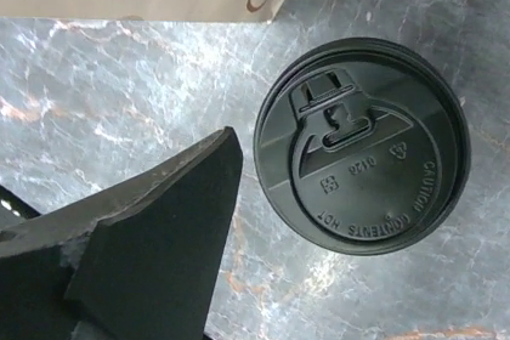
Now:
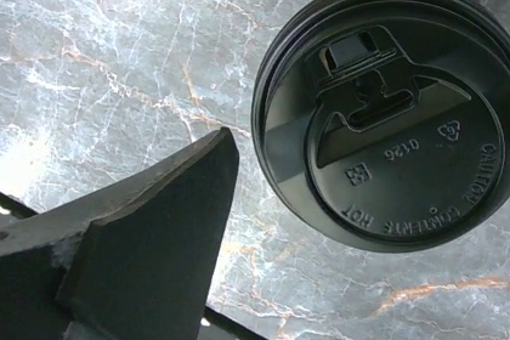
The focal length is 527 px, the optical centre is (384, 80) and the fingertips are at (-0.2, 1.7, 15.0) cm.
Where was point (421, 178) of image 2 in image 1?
[378, 189]
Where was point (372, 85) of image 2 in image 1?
[339, 113]
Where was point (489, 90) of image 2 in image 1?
[426, 118]
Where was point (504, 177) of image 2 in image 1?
[441, 190]
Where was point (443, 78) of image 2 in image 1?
[392, 108]
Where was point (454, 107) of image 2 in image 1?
[402, 132]
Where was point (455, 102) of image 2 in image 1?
[402, 128]
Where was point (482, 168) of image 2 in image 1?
[425, 182]
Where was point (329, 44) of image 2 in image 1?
[307, 82]
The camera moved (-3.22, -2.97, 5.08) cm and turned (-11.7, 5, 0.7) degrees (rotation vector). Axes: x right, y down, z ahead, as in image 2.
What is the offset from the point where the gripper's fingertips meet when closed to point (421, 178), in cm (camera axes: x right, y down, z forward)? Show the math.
In image 1: (378, 189)
Lens distortion: small
Corrected for the turn = (378, 189) rotated by (11.7, -5, -0.7) degrees = (333, 80)
Disparity in y = 80 - 178 = -98 px
Pixels from centre = 80 - 80 = 0 px
Depth = (focal length * move down - pixels from centre * move ahead) / disparity = (527 * (-2.97) - 0 * 5.08) / (-98) = (-1565.19 - 0) / (-98) = -1565.19 / (-98) = 16.0 cm
Right of the camera = (x - centre x) * depth / focal length = (421 - 384) * 16.0 / 527 = 1.1 cm
Down from the camera = (y - centre y) * depth / focal length = (178 - 80) * 16.0 / 527 = 3.0 cm
Offset = (right, down, depth) - fingertips = (1.1, 3.0, 16.0) - (-0.2, 1.7, 15.0) = (1.3, 1.3, 1.0) cm
Would the fingertips close on that exact spot? maybe
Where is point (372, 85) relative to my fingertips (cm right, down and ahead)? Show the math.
In image 1: (339, 113)
Lens distortion: small
Corrected for the turn = (339, 113) rotated by (11.7, -5, -0.7) degrees = (291, 5)
Disparity in x = 291 - 372 = -81 px
Pixels from centre = 291 - 384 = -93 px
Depth = (focal length * move right - pixels from centre * move ahead) / disparity = (527 * (-3.22) - (-93) * 5.08) / (-81) = (-1696.94 - (-472.44)) / (-81) = -1224.5 / (-81) = 15.1 cm
Right of the camera = (x - centre x) * depth / focal length = (372 - 384) * 15.1 / 527 = -0.3 cm
Down from the camera = (y - centre y) * depth / focal length = (85 - 80) * 15.1 / 527 = 0.1 cm
Offset = (right, down, depth) - fingertips = (-0.3, 0.1, 15.1) - (-0.2, 1.7, 15.0) = (-0.1, -1.6, 0.1) cm
Would the fingertips close on that exact spot? maybe
